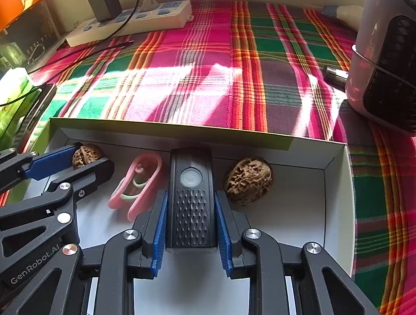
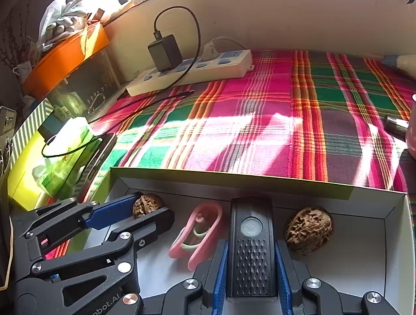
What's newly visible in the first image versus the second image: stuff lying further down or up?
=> down
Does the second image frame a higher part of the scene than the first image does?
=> yes
